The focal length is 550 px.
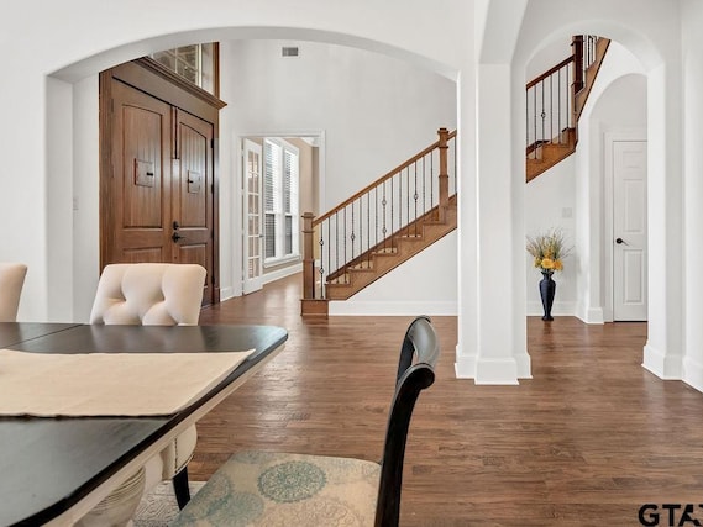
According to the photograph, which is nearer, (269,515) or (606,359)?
(269,515)

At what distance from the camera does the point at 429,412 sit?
3056mm

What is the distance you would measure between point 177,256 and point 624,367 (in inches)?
180

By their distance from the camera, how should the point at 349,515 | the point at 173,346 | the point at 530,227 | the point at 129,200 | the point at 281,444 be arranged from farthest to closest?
1. the point at 530,227
2. the point at 129,200
3. the point at 281,444
4. the point at 173,346
5. the point at 349,515

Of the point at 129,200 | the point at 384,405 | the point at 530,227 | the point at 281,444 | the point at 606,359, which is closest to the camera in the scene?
the point at 281,444

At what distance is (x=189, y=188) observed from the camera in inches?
255

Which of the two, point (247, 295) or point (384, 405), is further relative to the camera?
point (247, 295)

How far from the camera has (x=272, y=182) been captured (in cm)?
1072

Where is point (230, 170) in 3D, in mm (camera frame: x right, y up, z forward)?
(-1742, 1335, 7939)

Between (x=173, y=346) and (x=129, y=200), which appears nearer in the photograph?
(x=173, y=346)

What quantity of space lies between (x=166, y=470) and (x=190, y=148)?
5.50 meters

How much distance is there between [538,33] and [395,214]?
425 cm

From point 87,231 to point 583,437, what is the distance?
3.89 m

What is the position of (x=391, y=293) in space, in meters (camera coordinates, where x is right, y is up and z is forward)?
(0.48, -0.36, 6.63)

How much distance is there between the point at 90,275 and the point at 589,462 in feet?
12.9

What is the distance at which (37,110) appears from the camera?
3.75m

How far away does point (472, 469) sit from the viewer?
230 centimetres

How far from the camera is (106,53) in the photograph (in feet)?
12.4

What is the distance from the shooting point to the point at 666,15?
3675mm

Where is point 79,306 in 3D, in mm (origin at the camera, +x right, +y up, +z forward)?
(-2164, -345, 4422)

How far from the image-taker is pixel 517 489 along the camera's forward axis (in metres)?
2.12

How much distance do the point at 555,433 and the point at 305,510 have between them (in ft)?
6.49

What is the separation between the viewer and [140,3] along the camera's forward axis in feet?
12.3
